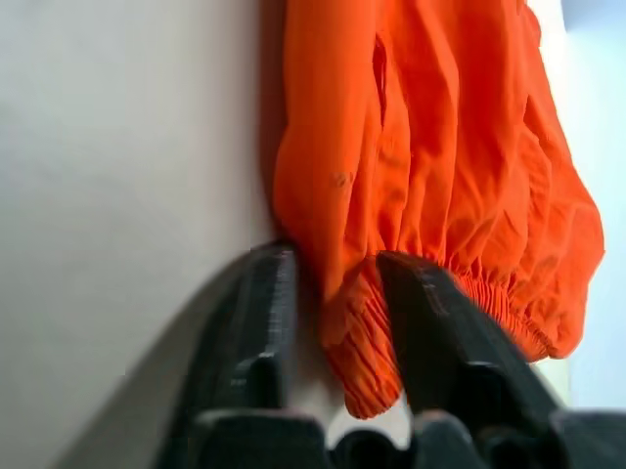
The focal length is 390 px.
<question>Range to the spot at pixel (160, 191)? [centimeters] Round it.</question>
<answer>8 centimeters</answer>
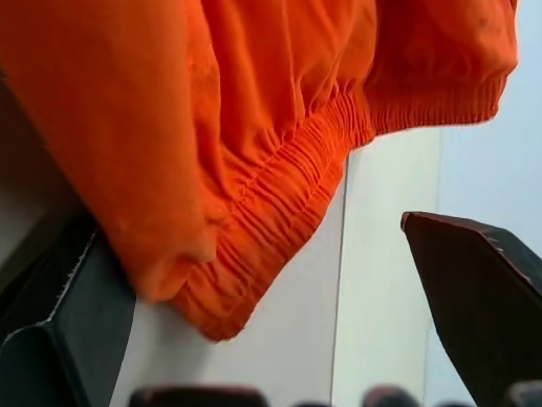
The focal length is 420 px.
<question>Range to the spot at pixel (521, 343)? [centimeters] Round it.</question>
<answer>7 centimeters</answer>
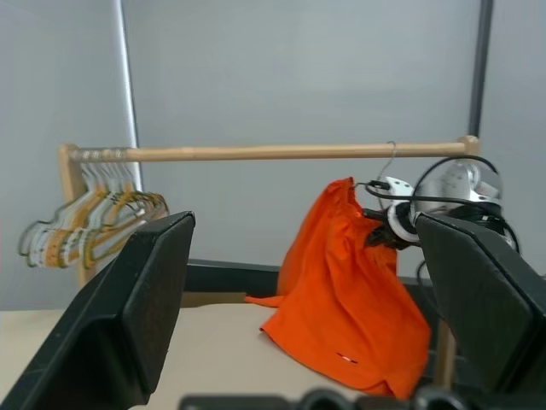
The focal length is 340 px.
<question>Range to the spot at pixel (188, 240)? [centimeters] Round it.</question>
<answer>10 centimeters</answer>
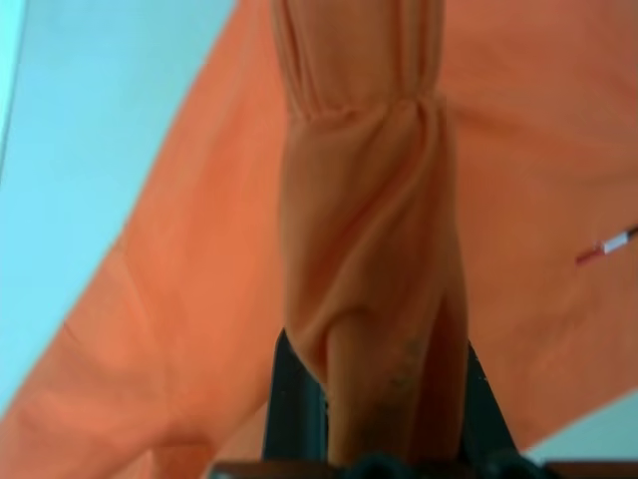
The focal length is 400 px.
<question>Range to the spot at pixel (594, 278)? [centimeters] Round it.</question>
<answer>16 centimeters</answer>
